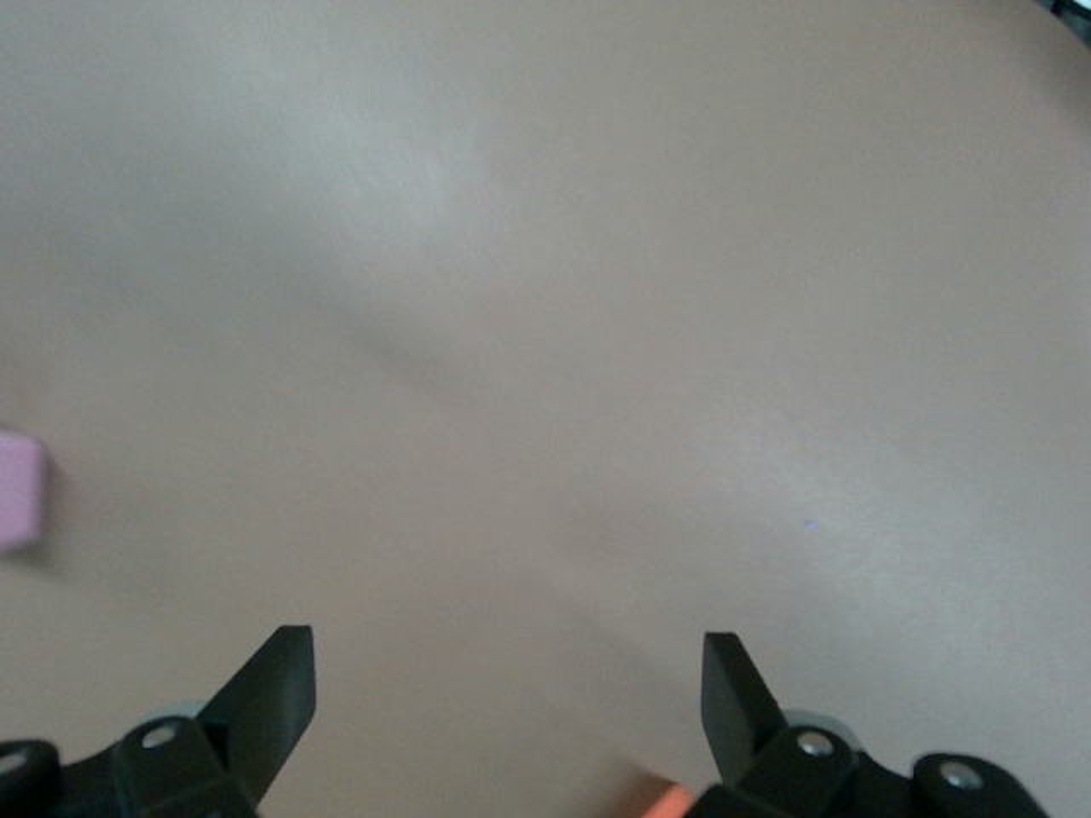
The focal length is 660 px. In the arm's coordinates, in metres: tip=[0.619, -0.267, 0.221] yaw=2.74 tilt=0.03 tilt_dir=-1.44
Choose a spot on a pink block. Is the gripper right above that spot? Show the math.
Pink block: pixel (16, 491)
Going straight down, the gripper lands at: (539, 496)
Offset right in the picture ≈ -0.307 m
Offset up in the picture ≈ 0.009 m
Picture right, in the arm's axes = (cos(yaw), sin(yaw)) = (cos(2.74), sin(2.74)) = (-0.920, 0.391)
Picture up, in the arm's axes = (-sin(yaw), cos(yaw)) = (-0.391, -0.920)
Move = offset right · picture right + offset up · picture up = -0.307 · (-0.920, 0.391) + 0.009 · (-0.391, -0.920) = (0.279, -0.128) m
Target = tip + move = (0.619, -0.267) + (0.279, -0.128) = (0.898, -0.395) m
Length of the move = √(0.279² + (-0.128)²) = 0.307 m
Lined up (within 0.02 m)? 0.307 ≥ 0.02, so no
